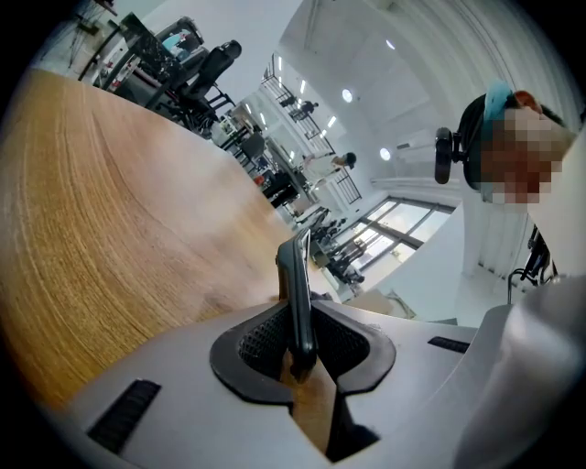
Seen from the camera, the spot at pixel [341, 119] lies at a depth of five hundred three centimetres.
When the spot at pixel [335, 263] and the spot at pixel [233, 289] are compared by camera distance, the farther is the spot at pixel [335, 263].
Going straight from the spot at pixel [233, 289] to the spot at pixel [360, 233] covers five hundred forty-eight centimetres.
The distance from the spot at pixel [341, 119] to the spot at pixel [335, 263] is six hundred thirty-five centimetres.
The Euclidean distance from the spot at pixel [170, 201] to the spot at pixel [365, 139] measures seven hundred fourteen centimetres.
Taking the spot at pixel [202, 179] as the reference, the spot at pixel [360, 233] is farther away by four hundred seventy-nine centimetres.
